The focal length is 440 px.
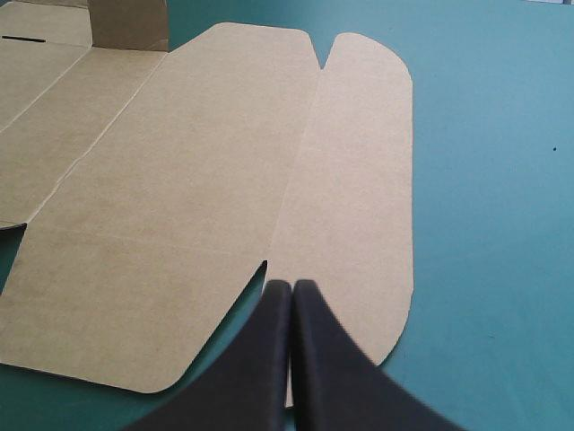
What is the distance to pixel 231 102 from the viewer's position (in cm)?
45.6

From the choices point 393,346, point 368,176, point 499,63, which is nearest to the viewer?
point 393,346

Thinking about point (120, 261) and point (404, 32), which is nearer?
point (120, 261)

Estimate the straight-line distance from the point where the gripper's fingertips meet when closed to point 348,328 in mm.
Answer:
168

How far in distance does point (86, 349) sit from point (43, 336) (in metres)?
0.029

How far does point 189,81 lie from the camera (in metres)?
0.476

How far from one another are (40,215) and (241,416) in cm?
32.5

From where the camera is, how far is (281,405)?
67 millimetres

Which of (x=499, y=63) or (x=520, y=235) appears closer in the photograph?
(x=520, y=235)

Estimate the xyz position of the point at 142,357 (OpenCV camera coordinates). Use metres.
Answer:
(-0.084, 0.095, 0.260)

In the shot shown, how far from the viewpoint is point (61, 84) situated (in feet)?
1.506

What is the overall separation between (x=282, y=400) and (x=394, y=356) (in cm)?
21.9

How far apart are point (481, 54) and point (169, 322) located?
0.472 meters

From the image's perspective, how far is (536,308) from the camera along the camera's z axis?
0.292 metres

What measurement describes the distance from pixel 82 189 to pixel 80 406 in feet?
0.566

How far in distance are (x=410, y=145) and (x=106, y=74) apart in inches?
12.83

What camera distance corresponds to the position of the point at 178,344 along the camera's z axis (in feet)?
0.873

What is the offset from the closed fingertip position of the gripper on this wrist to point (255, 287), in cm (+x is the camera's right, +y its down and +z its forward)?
(-2.2, 3.0, 17.5)

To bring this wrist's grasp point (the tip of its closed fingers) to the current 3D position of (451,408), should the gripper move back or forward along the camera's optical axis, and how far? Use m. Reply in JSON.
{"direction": "forward", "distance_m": 0.124}

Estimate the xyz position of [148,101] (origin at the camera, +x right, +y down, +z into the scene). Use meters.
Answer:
(-0.138, -0.093, 0.445)

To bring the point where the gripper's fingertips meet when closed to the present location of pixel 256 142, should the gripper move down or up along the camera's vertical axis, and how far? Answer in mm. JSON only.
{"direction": "up", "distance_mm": 81}

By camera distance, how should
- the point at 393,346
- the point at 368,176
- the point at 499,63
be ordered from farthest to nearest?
1. the point at 499,63
2. the point at 368,176
3. the point at 393,346

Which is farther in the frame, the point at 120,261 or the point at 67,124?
the point at 67,124

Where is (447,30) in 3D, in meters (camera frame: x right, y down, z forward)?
(0.210, -0.214, 0.581)

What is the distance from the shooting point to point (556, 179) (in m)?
0.382

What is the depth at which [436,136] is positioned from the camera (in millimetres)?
423

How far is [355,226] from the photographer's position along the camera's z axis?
339 millimetres
